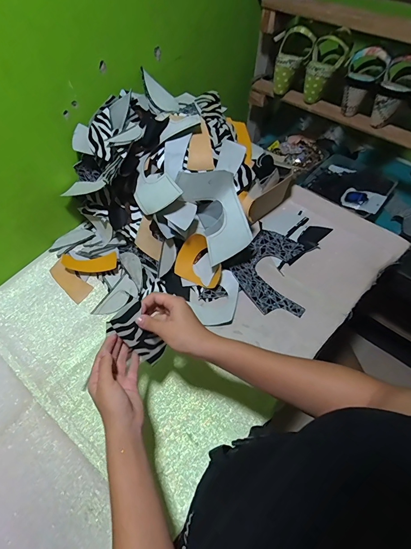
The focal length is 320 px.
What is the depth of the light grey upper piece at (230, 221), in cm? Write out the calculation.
Endpoints: (181, 172), (221, 263)
Real span ≈ 19.5 cm
Span in pixels = √((221 - 181)² + (263 - 172)²) = 99 px
Depth = focal length × real span / span in pixels = 320 × 19.5 / 99 = 63.0 cm
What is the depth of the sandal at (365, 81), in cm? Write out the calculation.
Endpoints: (384, 48), (341, 113)
Real span ≈ 17.6 cm
Span in pixels = √((384 - 341)² + (113 - 48)²) = 78 px
Depth = focal length × real span / span in pixels = 320 × 17.6 / 78 = 72.2 cm
